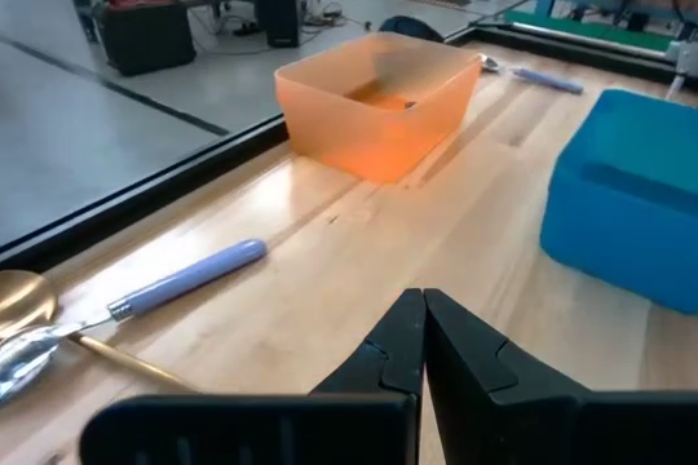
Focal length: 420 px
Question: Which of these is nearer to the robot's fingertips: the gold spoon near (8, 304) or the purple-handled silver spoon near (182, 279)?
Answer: the purple-handled silver spoon

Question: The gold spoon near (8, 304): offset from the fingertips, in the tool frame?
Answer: left 0.216 m, down 0.056 m and forward 0.102 m

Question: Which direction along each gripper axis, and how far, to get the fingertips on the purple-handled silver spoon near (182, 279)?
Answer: left 0.131 m, down 0.052 m and forward 0.124 m

